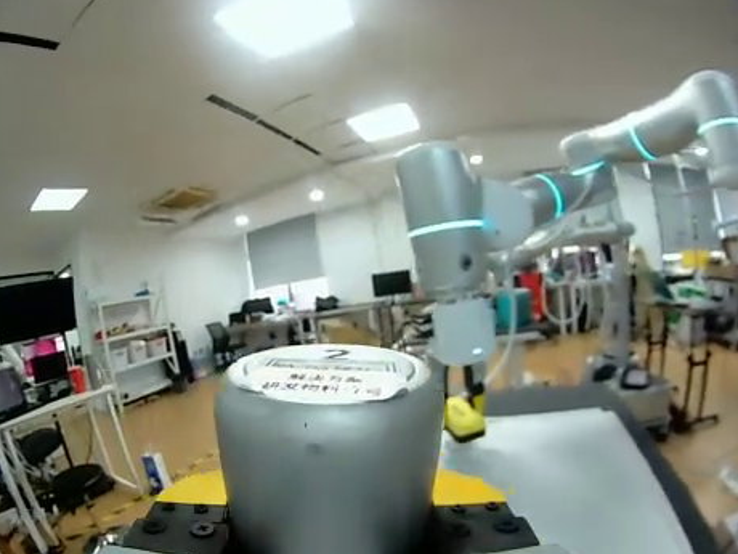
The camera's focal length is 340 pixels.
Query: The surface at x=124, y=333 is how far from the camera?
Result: Approximately 3.68 metres.
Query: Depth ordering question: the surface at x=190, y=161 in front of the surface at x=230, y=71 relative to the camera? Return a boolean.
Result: False
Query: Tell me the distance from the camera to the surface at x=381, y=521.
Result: Approximately 0.06 metres.
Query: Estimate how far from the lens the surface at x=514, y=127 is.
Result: Approximately 3.43 metres.
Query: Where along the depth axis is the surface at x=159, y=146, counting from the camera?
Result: Approximately 2.48 metres.
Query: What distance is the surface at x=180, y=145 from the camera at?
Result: Approximately 2.60 metres.
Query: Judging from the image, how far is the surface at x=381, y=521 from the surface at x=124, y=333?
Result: Approximately 4.94 metres.
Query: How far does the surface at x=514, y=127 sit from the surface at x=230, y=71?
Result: Approximately 3.03 metres.
